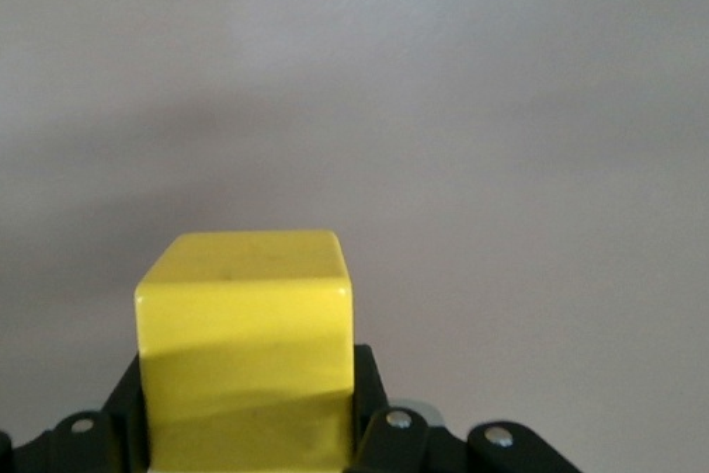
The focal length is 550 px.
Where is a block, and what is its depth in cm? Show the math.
Location: (246, 313)
Endpoints: (139, 357), (351, 351)
Size in the image = √((351 - 139)² + (357 - 351)²) = 212 px
Physical size ≈ 4.9 cm
Depth = focal length × physical size / size in the image = 550 × 4.9 / 212 = 12.7 cm
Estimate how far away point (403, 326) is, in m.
0.43
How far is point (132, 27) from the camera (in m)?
0.39
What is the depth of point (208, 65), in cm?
39.2
